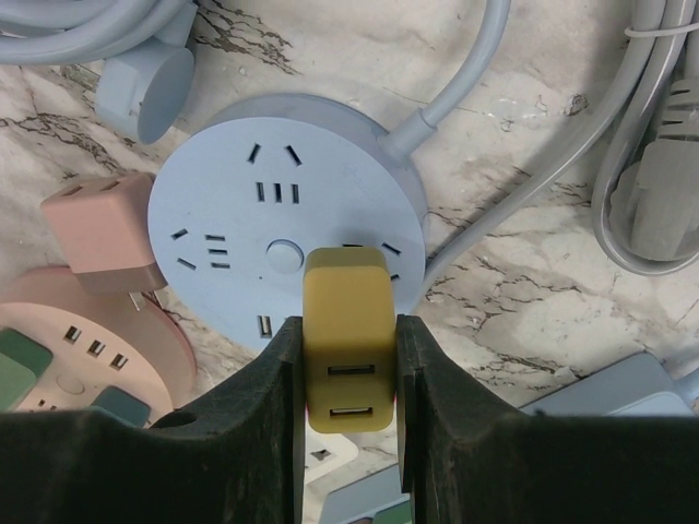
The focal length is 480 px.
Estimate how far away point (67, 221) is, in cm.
18.8
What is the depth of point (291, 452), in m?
0.090
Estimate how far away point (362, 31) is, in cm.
16.2
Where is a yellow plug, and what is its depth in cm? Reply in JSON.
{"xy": [347, 306], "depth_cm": 13.7}
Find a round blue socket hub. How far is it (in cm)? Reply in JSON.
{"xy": [281, 185], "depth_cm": 16.5}
